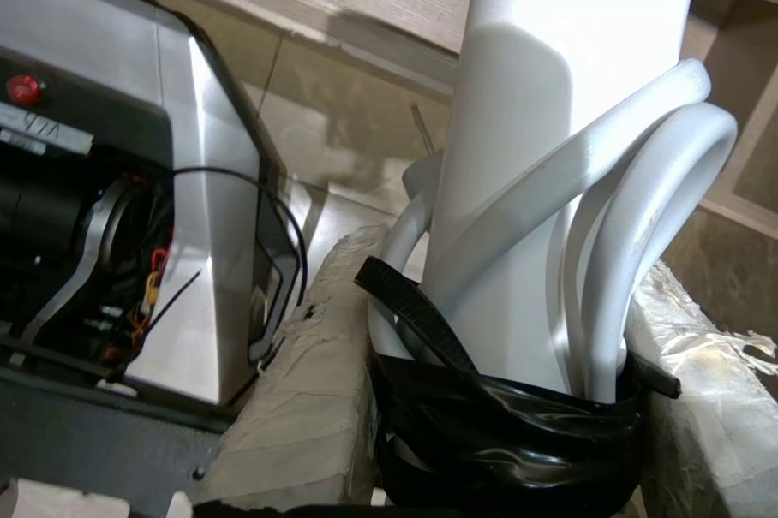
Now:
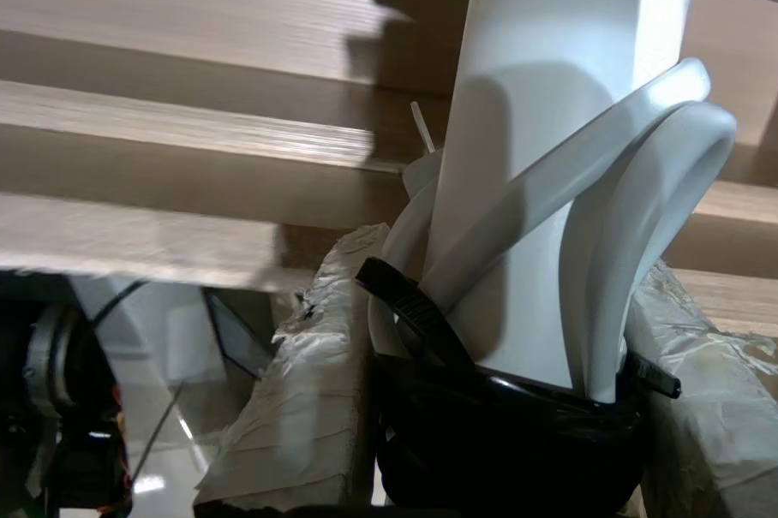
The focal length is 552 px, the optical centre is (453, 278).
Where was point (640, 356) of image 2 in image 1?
on the gripper
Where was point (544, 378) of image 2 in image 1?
moved
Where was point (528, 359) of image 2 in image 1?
moved
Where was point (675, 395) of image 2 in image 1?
on the gripper
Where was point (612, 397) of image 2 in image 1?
on the gripper
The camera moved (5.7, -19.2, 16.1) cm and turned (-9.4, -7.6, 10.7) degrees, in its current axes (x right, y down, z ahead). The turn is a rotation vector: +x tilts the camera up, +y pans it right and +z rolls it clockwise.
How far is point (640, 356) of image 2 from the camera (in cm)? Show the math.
In image 1: it moves with the camera, so can't triangulate
Depth ≈ 9.7 cm
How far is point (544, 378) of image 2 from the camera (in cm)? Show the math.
In image 1: it moved, so can't triangulate
Depth ≈ 9.4 cm
